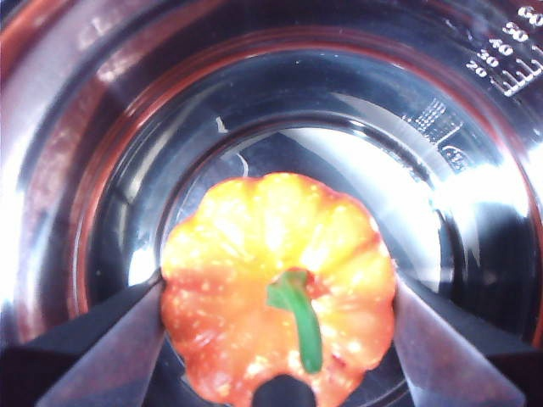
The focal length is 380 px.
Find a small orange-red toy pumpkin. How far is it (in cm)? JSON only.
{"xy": [277, 280], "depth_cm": 10.3}
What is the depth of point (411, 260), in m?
0.18
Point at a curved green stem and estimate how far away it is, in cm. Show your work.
Location: (299, 319)
Edge pixels: (283, 272), (307, 372)
Span in the image = sqrt((307 - 283)^2 + (372 - 272)^2) = 103 px
Physical span ≈ 2.5 cm
Depth = focal length * physical span / span in the image = 380 * 2.5 / 103 = 9.2 cm
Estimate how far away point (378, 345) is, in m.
0.11
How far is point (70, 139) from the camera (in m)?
0.14
